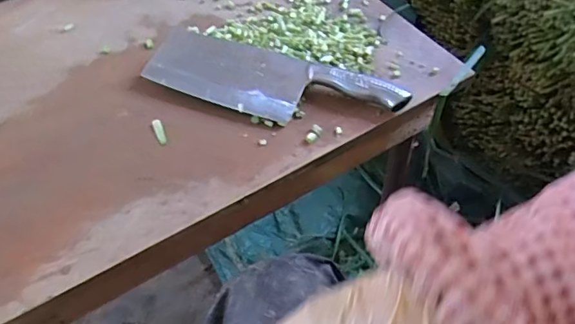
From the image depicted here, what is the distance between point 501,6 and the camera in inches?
32.22

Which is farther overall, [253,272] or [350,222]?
[350,222]

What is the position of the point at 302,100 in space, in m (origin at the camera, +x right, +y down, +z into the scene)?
(0.016, -0.069, 0.563)

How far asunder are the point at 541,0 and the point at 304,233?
523mm

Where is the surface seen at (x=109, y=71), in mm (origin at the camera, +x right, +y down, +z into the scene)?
(-210, -106, 592)

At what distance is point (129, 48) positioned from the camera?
2.033ft

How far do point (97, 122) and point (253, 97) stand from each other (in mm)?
171

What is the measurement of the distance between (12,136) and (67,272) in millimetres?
185

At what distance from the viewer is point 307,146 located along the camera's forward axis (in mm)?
523

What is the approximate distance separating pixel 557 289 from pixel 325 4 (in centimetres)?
51.8

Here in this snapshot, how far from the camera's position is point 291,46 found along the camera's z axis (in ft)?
1.960

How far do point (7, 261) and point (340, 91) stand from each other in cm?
36.4

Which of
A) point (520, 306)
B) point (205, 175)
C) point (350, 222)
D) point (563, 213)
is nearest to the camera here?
point (520, 306)

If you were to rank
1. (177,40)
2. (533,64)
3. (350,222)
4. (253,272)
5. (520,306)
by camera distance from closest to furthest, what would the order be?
(520,306), (253,272), (177,40), (533,64), (350,222)

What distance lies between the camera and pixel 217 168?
0.512 metres

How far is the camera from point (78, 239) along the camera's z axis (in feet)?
1.517

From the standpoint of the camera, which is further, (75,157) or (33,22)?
(33,22)

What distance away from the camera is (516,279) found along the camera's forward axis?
216 millimetres

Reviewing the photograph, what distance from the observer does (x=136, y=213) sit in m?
0.477

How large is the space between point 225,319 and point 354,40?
0.364 meters

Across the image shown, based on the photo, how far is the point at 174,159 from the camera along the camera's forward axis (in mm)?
516

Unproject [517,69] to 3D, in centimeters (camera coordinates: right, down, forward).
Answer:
(37.2, -14.9, 81.3)
